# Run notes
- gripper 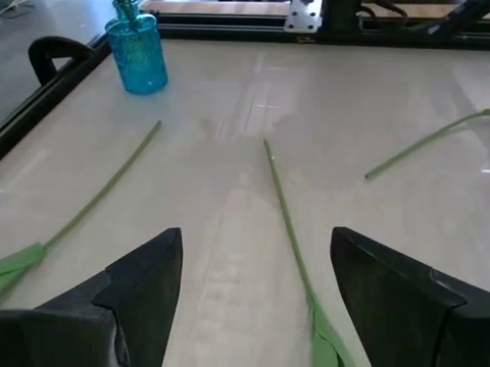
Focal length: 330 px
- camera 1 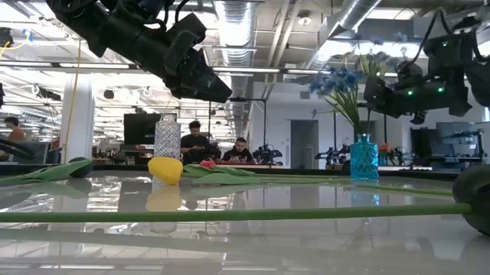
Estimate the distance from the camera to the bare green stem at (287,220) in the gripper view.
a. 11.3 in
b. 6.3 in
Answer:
a
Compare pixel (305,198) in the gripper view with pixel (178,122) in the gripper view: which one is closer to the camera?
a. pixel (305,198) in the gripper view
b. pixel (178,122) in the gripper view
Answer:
a
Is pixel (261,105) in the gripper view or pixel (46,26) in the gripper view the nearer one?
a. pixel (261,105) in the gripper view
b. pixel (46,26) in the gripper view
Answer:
a
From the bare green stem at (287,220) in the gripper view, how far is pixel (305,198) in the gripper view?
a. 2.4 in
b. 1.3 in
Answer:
b
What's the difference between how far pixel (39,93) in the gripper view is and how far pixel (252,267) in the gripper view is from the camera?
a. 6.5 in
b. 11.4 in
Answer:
a
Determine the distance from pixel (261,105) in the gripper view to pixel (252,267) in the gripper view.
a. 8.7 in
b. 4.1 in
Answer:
a
